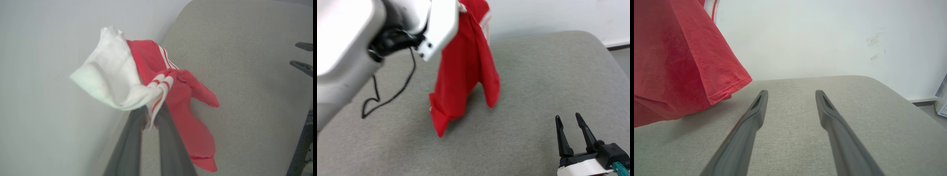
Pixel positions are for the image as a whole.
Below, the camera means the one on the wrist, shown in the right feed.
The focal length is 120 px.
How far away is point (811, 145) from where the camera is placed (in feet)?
0.72

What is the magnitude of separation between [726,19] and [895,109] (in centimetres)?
71.8

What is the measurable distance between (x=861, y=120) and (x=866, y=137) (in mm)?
46

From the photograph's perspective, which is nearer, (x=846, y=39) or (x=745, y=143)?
(x=745, y=143)

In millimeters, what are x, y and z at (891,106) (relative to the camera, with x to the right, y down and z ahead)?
(267, 52, 305)

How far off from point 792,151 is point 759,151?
6.1cm

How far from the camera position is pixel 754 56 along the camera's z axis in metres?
0.62

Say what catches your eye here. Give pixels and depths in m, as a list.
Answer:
- plain pale wall (805, 37): 0.575 m

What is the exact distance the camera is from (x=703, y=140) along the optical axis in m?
0.24

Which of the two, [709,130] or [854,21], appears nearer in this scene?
[709,130]

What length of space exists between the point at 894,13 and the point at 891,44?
0.14m

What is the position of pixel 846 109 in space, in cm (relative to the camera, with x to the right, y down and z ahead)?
(14.2, 5.7, 29.7)

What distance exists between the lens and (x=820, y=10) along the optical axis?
0.52m

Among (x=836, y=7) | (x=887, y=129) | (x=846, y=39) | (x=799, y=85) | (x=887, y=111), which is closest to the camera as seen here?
(x=887, y=129)

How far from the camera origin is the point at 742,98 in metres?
0.37

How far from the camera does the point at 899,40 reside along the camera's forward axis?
577mm

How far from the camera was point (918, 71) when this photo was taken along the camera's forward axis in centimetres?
65.5

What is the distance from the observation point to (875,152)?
20.2 centimetres
